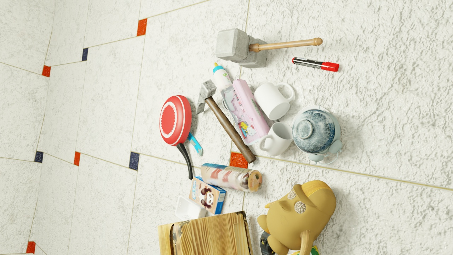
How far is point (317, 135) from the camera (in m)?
0.804
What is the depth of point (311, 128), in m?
0.912
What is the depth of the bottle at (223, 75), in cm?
116.2
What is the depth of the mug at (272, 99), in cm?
98.5
